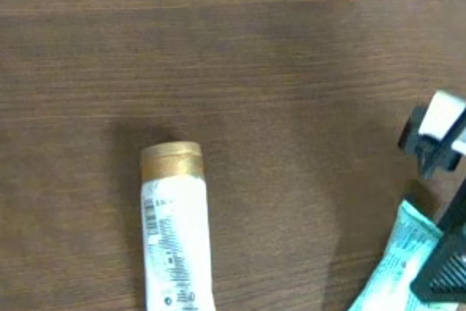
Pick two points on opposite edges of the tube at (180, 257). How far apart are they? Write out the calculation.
Actual size ≈ 4.8 cm
Edge pixels: (144, 262), (210, 253)
Apparent size = sqrt((210 - 144)^2 + (262 - 253)^2) = 67 px
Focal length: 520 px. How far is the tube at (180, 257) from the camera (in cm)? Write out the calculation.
Distance = focal length * actual size / apparent size = 520 * 4.8 / 67 = 37.3 cm
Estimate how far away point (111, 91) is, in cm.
44.2
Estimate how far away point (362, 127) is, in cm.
46.0
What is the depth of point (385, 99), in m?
0.473
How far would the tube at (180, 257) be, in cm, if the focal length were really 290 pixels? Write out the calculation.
Distance = focal length * actual size / apparent size = 290 * 4.8 / 67 = 20.8 cm
